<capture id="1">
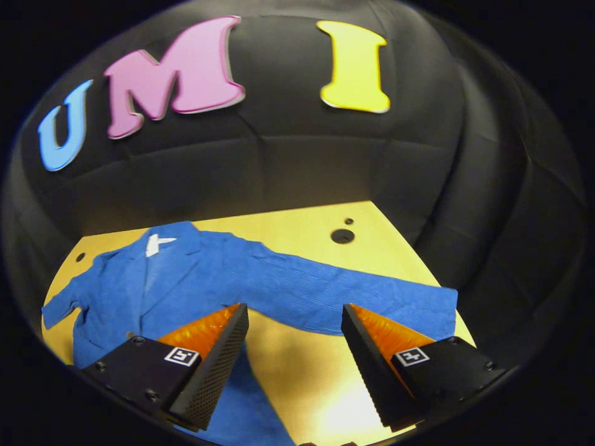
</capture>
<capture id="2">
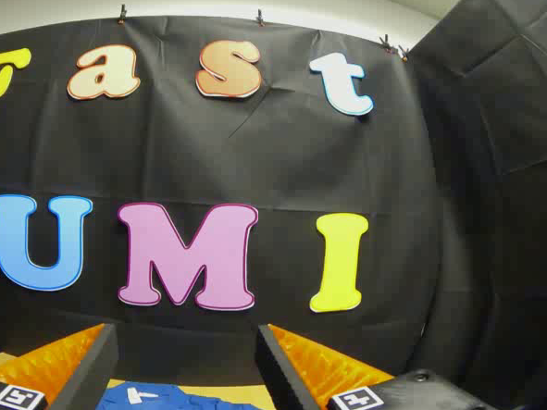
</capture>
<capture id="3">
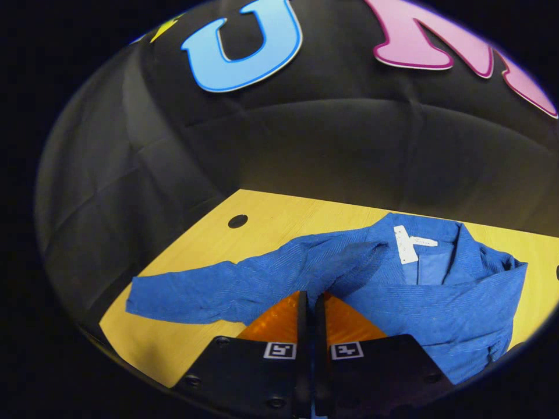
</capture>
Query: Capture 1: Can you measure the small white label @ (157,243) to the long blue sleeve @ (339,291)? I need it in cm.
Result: 46.7
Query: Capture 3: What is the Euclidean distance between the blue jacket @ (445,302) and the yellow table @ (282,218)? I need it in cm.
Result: 35.6
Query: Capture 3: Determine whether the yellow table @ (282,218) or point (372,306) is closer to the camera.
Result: point (372,306)
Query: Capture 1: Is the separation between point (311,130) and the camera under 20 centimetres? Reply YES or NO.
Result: NO
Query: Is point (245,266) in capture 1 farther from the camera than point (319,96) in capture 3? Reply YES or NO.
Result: YES
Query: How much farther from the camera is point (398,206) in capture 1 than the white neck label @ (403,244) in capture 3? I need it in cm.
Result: 37.3
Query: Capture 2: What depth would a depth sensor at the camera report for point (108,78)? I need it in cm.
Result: 75.0
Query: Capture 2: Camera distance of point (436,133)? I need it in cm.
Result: 102.4
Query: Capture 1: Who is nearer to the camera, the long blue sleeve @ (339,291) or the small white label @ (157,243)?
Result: long blue sleeve
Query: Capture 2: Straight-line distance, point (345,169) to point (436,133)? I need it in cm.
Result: 50.2
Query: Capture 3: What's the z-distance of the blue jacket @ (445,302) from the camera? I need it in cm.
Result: 12.9
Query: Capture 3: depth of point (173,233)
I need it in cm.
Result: 71.8
